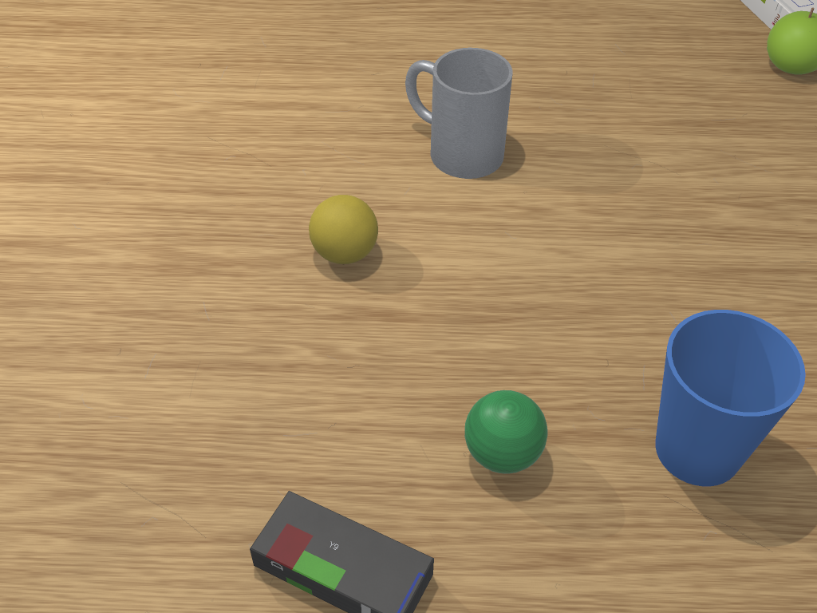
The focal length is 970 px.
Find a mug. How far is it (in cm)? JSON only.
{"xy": [465, 115], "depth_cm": 82.8}
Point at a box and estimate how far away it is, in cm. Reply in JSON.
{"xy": [341, 559], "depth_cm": 60.7}
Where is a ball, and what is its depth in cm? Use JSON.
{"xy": [506, 432], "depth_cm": 63.9}
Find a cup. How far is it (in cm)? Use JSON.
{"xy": [728, 378], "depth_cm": 67.6}
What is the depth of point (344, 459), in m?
0.68
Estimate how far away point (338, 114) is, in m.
0.94
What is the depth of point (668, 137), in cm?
92.2
